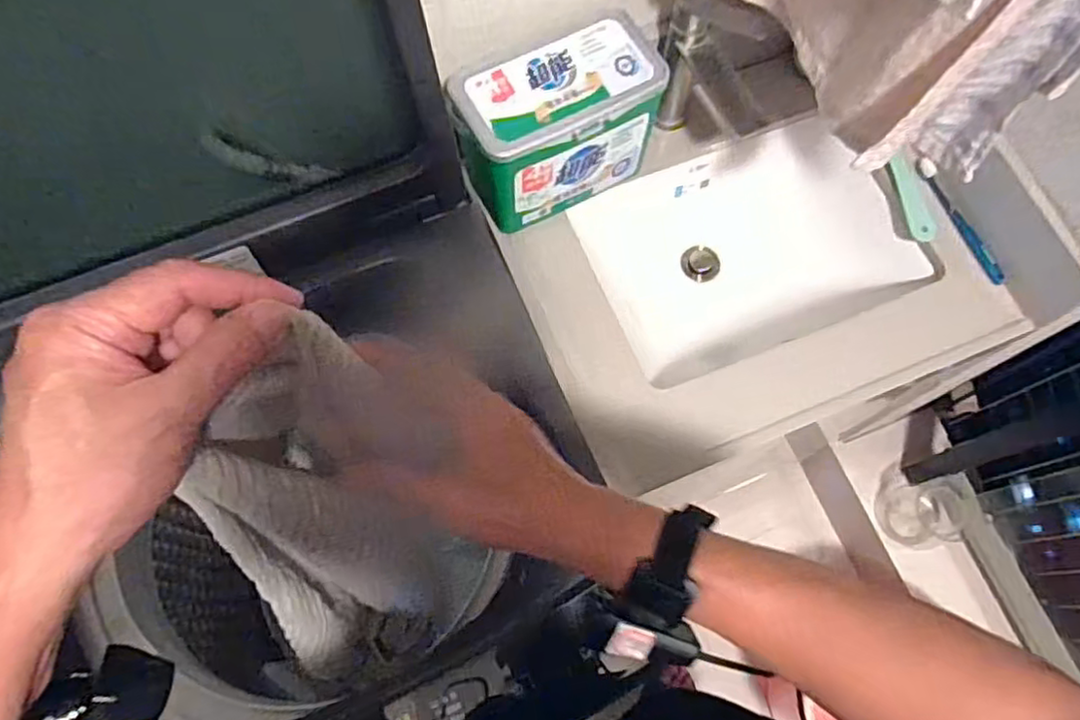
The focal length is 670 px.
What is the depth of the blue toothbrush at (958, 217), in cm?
86.5
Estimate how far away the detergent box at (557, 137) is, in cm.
77.8
